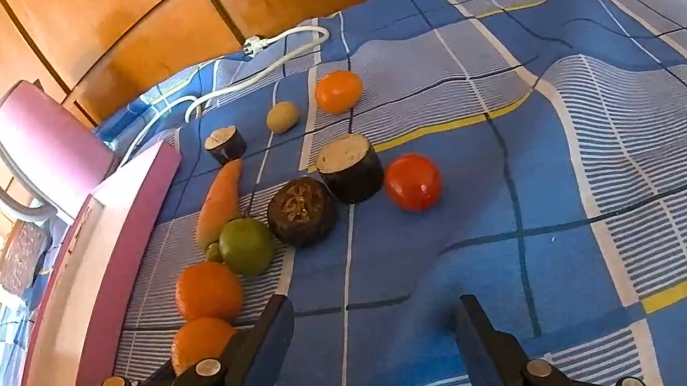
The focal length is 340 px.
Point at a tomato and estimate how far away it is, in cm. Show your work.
Pixel: (411, 176)
Opposite edges: (393, 162), (434, 203)
Apparent span = √((434 − 393)² + (203 − 162)²) = 58 px
Actual span ≈ 3.0 cm
Depth = focal length × actual span / apparent span = 340 × 3.0 / 58 = 17.6 cm
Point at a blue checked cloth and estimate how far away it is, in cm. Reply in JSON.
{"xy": [620, 134], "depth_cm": 15.2}
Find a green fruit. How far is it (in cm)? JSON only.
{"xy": [245, 239], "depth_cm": 17.5}
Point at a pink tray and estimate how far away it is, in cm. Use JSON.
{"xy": [110, 211], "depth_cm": 34.1}
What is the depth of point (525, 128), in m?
0.175
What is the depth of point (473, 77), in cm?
23.4
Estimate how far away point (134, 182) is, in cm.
33.8
